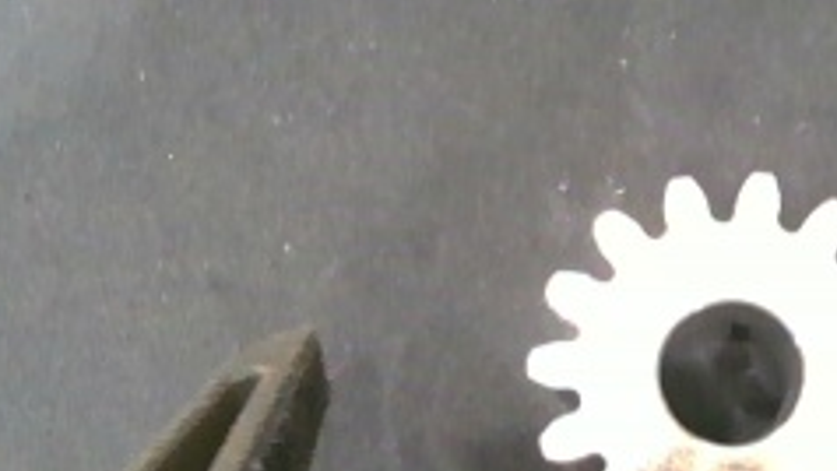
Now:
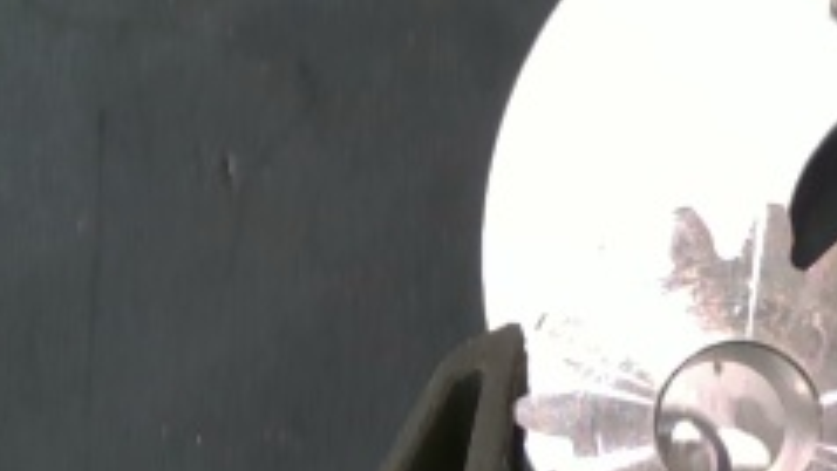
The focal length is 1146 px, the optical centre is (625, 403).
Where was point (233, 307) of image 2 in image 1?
out of view
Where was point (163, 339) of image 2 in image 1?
out of view
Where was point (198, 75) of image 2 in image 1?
out of view
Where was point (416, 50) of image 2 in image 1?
out of view
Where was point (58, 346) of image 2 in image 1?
out of view
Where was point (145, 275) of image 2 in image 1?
out of view
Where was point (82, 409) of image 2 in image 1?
out of view
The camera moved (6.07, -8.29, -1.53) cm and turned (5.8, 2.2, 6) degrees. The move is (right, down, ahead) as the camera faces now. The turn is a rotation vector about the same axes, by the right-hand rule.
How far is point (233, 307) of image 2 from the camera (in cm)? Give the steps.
Same point in image 1: out of view, so can't triangulate
Depth ≈ 17.2 cm
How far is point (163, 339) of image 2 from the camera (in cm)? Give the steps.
Same point in image 1: out of view, so can't triangulate
Depth ≈ 17.1 cm
